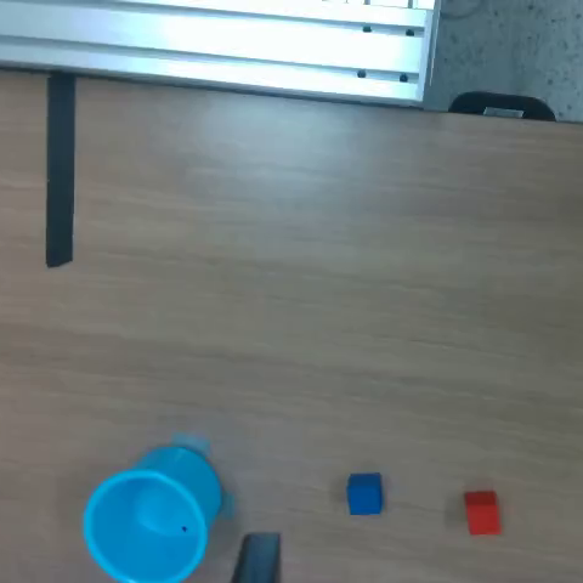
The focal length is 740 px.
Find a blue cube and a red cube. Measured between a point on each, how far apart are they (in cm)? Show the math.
Blue cube: pixel (363, 486), depth ≈ 61.1 cm
Red cube: pixel (482, 513), depth ≈ 60.0 cm
Gap in the image plane ≈ 9.7 cm
Depth gap = 61.1 - 60.0 = 1.1 cm
Total distance = √(gap in the image plane² + depth gap²) = √(9.7² + 1.1²) = 9.8 cm
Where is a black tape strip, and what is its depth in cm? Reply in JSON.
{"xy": [62, 84], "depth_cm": 59.7}
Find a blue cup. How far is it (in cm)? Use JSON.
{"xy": [151, 516], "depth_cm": 65.9}
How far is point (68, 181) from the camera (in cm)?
61.2
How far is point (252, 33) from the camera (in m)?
0.524
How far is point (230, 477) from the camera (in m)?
0.647
